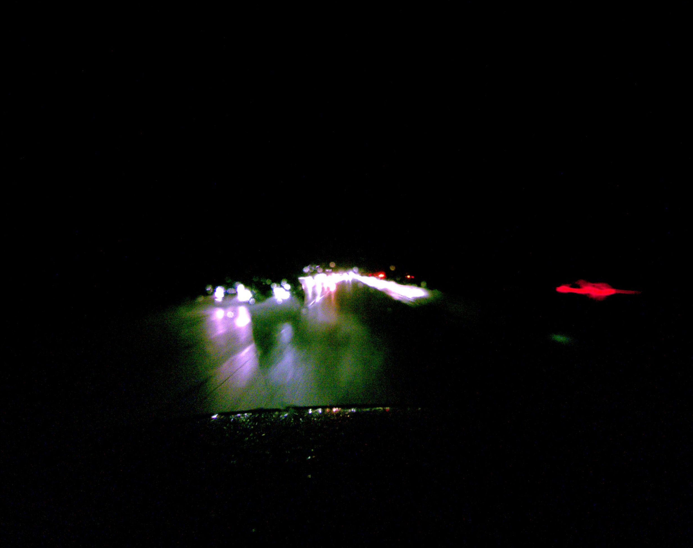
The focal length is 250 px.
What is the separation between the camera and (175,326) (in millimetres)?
9087

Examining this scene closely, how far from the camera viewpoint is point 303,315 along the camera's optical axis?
35.2ft

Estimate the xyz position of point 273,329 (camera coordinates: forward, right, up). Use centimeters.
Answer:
(811, -231, -176)

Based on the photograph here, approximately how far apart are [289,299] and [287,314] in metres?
0.92

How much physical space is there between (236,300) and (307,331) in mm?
8649

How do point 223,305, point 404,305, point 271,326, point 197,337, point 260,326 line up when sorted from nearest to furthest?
1. point 197,337
2. point 260,326
3. point 271,326
4. point 404,305
5. point 223,305

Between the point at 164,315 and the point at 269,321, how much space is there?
578 cm

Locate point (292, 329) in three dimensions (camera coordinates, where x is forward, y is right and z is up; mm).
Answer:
(7997, -1688, -1736)

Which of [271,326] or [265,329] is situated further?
[271,326]

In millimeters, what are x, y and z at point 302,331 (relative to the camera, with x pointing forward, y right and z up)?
(7553, -1305, -1715)

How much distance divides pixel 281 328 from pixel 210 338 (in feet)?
6.76

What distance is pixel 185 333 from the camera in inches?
312

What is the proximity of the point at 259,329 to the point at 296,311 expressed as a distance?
3520mm

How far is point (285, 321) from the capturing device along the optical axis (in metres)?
9.48

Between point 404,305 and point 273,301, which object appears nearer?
point 273,301

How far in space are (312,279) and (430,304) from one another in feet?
161

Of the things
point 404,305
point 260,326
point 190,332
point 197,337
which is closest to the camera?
point 197,337

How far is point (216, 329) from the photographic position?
848cm

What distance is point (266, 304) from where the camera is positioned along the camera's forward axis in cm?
996

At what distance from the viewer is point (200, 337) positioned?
7410 millimetres

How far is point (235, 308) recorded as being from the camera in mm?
14108

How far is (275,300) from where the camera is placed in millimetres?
10025

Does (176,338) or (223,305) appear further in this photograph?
(223,305)
